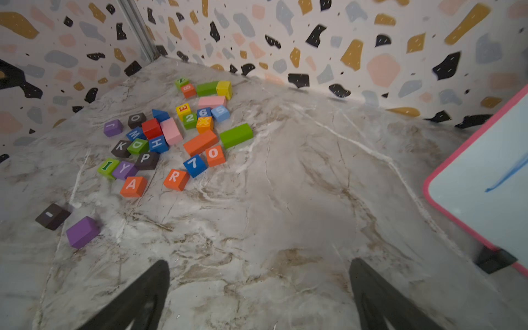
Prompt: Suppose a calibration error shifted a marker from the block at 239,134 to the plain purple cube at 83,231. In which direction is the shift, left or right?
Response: left

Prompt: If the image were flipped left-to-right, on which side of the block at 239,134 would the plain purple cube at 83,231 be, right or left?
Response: right

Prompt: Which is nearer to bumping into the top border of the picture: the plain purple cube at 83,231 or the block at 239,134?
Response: the block

